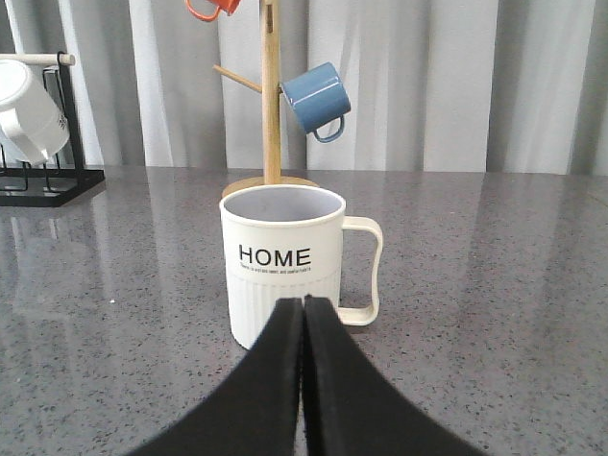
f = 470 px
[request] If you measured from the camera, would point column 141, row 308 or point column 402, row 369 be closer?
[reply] point column 402, row 369
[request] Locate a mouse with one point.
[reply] No mouse in view
